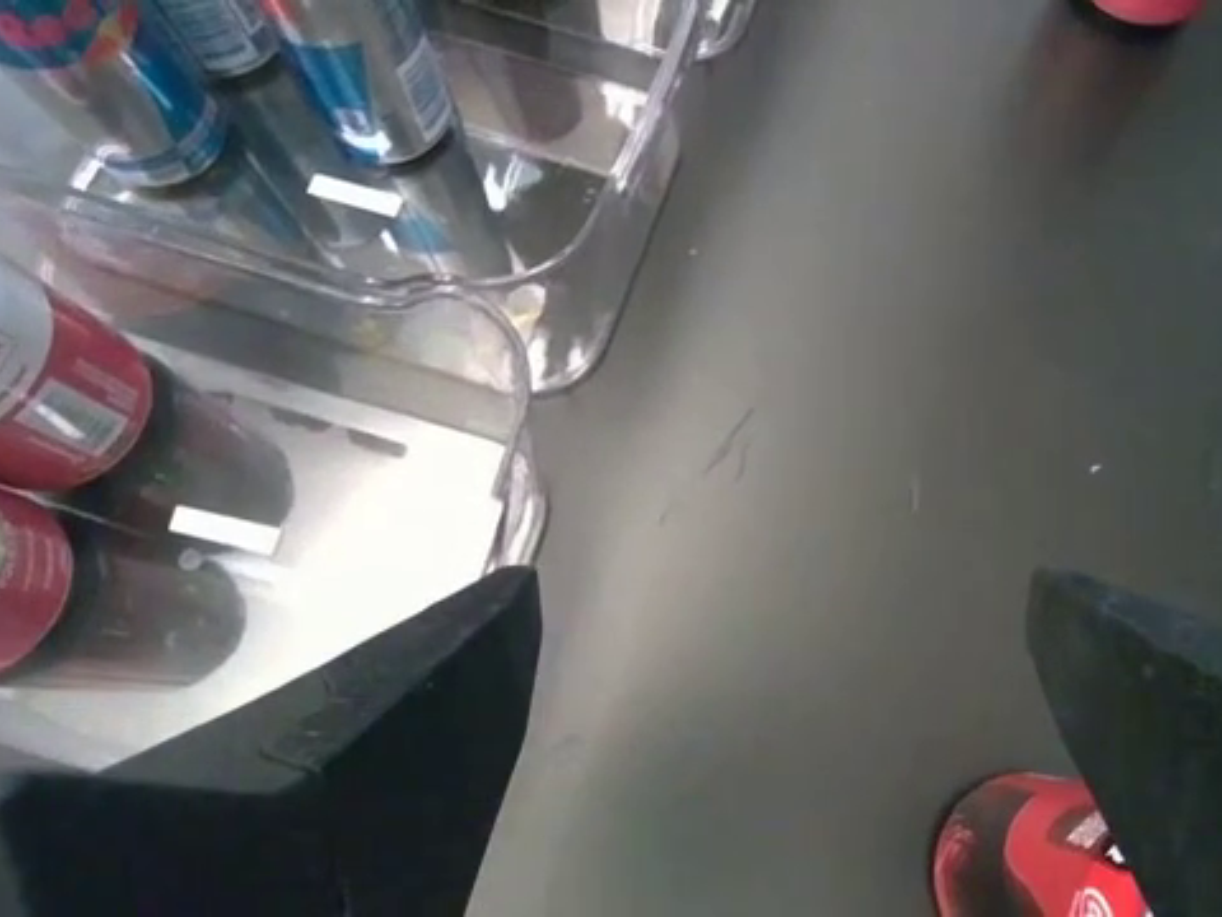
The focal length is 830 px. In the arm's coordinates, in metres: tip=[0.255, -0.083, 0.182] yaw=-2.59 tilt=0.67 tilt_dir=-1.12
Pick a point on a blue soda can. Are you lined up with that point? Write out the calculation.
Blue soda can: pixel (87, 52)
Going straight down, the gripper lands at: (703, 691)
Error right in the picture: about -0.207 m
Error up in the picture: about 0.198 m
Picture right, in the arm's axes = (cos(yaw), sin(yaw)) = (cos(-2.59), sin(-2.59)) = (-0.852, -0.524)
Picture up, in the arm's axes = (-sin(yaw), cos(yaw)) = (0.524, -0.852)
Move = error right * picture right + error up * picture up = -0.207 * (-0.852, -0.524) + 0.198 * (0.524, -0.852) = (0.280, -0.060) m
New position = tip + move = (0.255, -0.083) + (0.280, -0.060) = (0.535, -0.143) m
Distance to move = sqrt(0.280^2 + (-0.060)^2) = 0.286 m
Lined up (within 0.02 m)? 0.286 >= 0.02, so no
